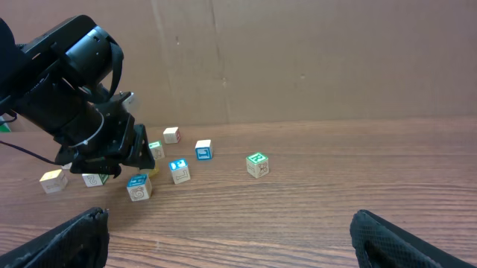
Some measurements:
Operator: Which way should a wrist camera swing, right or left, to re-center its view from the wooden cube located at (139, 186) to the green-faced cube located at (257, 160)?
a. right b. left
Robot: a
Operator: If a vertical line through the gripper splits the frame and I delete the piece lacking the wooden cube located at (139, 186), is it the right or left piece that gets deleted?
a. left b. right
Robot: b
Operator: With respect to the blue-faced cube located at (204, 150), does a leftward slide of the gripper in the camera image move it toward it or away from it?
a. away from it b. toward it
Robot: b
